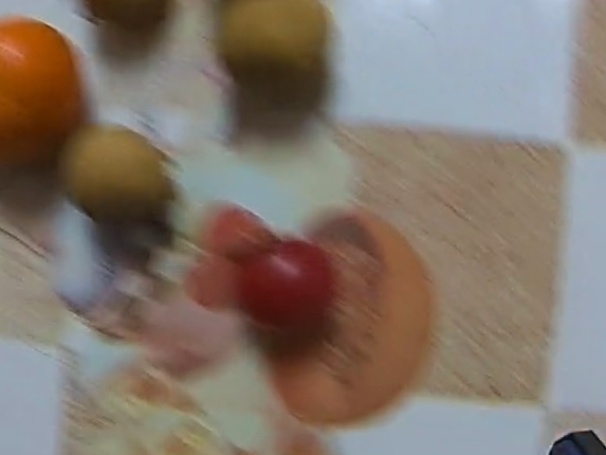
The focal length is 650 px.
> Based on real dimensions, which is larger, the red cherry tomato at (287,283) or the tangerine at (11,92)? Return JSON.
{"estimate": "tangerine"}
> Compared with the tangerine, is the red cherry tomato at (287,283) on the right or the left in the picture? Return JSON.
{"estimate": "right"}
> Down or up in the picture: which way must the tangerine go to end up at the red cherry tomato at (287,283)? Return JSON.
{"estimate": "down"}
